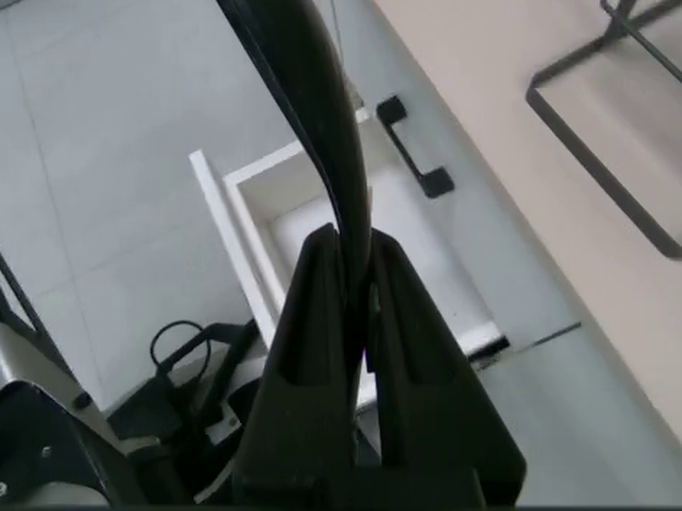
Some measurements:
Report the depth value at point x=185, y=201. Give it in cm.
~110.9 centimeters
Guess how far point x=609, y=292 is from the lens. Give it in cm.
~21.0 centimeters
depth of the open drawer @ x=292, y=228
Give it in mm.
~704 millimeters
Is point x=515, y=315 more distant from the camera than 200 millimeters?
yes
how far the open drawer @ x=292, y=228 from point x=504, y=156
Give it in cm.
~49.4 centimeters
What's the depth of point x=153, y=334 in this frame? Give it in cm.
~105.7 centimeters
